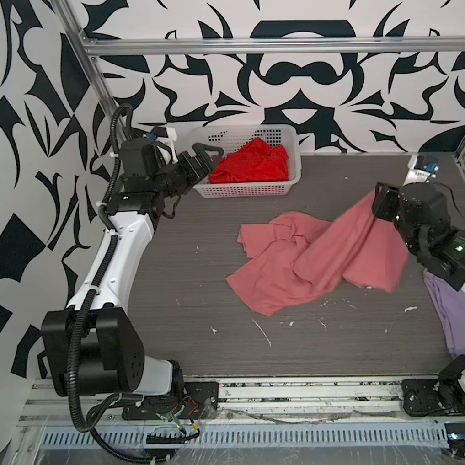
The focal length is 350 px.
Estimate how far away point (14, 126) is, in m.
0.730
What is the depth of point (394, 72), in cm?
104.4
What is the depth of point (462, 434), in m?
0.721
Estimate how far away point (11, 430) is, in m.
0.720
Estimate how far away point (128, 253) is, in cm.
50.8
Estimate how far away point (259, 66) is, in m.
1.026
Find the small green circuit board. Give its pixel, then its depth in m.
(463, 437), 0.716 m
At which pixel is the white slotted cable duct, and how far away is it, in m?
(370, 433), 0.715 m
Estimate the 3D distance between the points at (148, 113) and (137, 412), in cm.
84.3
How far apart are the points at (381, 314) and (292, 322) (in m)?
0.225
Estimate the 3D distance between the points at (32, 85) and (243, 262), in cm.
66.0
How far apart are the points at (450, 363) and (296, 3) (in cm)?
90.4
